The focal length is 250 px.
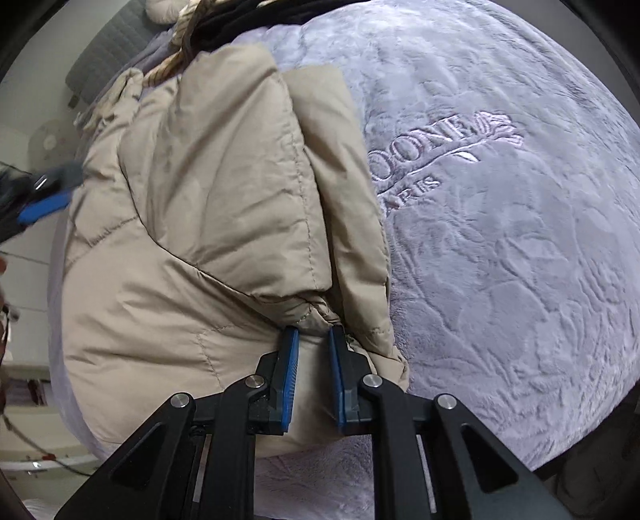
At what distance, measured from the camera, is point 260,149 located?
0.358ft

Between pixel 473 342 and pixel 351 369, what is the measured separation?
0.254 ft

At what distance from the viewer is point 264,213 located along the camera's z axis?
105mm

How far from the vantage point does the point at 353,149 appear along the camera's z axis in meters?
0.110

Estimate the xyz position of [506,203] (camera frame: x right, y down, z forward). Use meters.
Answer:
(0.123, -0.045, 0.116)

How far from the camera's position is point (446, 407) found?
2.34 inches

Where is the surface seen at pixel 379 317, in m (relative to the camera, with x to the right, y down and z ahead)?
(0.028, 0.019, 0.101)

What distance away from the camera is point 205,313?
4.48 inches

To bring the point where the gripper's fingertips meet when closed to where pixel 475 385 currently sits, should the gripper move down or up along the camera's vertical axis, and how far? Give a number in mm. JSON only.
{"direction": "down", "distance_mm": 24}

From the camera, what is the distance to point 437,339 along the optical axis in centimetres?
11.7

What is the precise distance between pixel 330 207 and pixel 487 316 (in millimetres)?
103

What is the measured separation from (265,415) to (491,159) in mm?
195

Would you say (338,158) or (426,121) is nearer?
(338,158)

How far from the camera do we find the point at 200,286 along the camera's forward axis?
113 mm

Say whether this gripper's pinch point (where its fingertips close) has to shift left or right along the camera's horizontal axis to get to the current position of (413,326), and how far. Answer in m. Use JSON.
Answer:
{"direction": "right", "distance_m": 0.054}

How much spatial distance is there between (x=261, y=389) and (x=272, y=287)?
0.138ft

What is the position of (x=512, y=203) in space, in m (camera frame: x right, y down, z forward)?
(0.128, -0.045, 0.114)

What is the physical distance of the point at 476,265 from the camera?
118mm

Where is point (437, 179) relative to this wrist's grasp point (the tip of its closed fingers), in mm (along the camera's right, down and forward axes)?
(80, -98, 9)

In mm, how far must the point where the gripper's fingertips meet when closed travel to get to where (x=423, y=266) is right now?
74

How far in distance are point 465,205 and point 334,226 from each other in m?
0.090

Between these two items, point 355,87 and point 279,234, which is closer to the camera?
point 279,234

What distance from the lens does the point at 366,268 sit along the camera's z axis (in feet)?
0.340

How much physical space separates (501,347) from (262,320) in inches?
5.10
